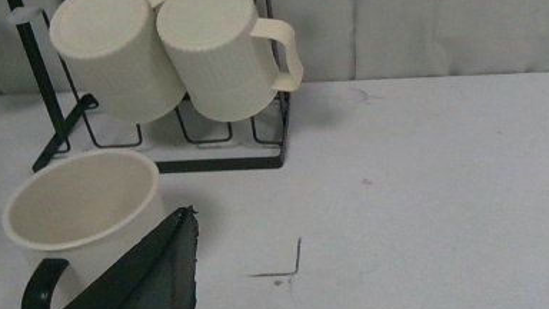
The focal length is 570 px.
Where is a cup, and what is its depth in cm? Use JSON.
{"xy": [213, 33], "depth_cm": 41.6}
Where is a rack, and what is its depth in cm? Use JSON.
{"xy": [239, 146], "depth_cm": 53.5}
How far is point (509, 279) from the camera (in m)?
0.403
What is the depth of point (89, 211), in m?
0.409
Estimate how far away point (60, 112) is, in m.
0.545
